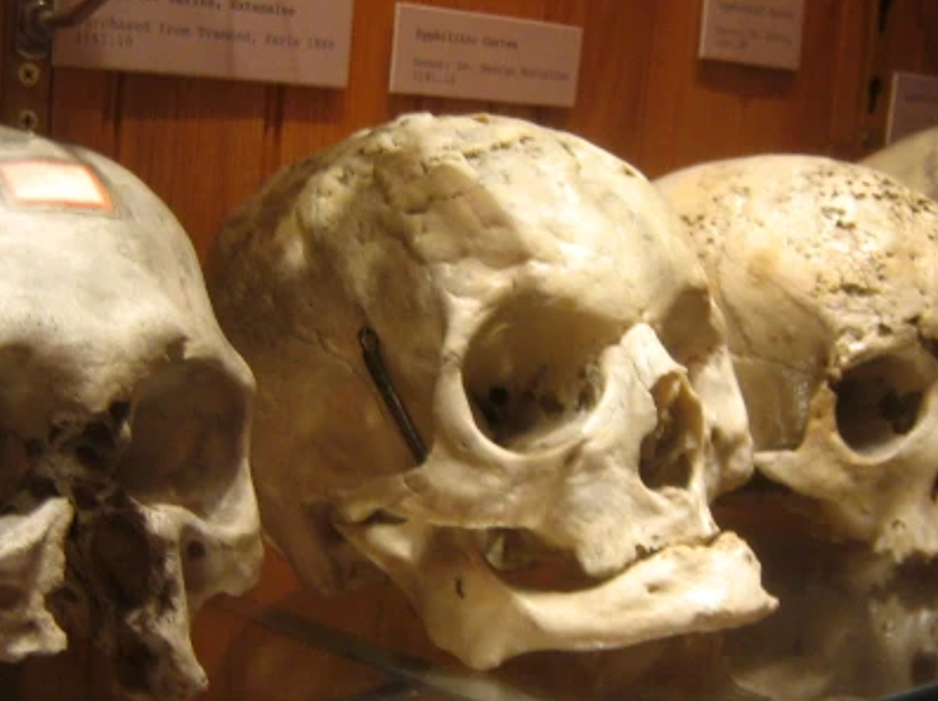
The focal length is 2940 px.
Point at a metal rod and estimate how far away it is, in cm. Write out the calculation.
Position in the image: (391, 392)
Edges: (360, 329), (424, 461)
Size in pixels = √((424 - 360)² + (461 - 329)²) = 147 px
Actual size ≈ 4.2 cm
Depth = focal length × actual size / size in pixels = 2940 × 4.2 / 147 = 84.0 cm
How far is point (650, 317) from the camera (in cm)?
85.1
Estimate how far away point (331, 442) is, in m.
0.861
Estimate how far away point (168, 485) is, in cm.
77.9
